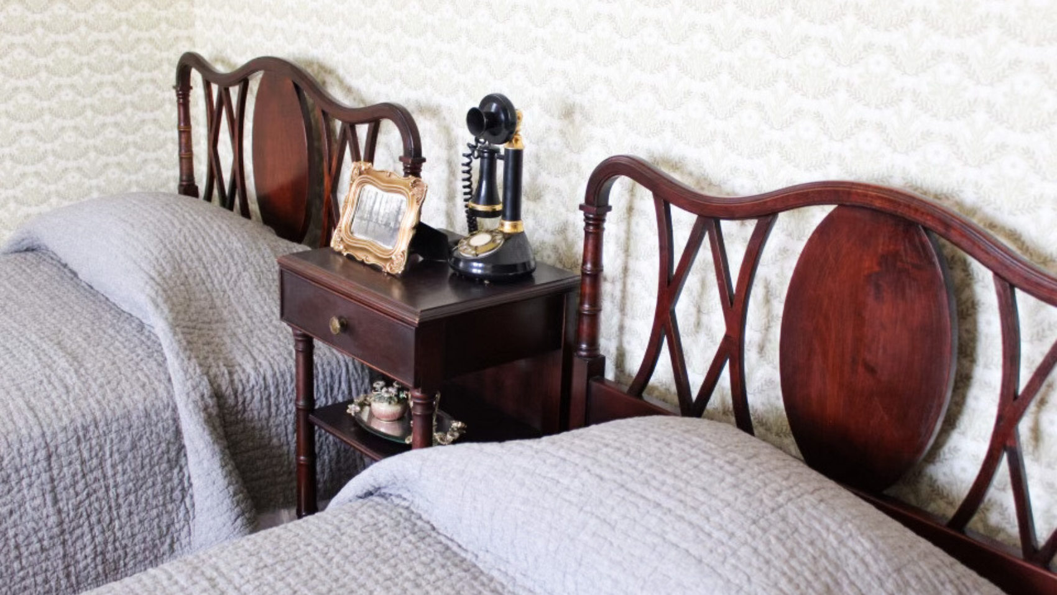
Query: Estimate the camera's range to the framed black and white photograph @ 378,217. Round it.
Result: About 9 feet.
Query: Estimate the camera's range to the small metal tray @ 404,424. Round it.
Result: About 9 feet.
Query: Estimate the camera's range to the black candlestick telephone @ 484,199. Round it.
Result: About 9 feet.
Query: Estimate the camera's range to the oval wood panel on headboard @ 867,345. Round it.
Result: About 7 feet.
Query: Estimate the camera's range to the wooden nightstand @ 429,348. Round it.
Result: About 8 feet.
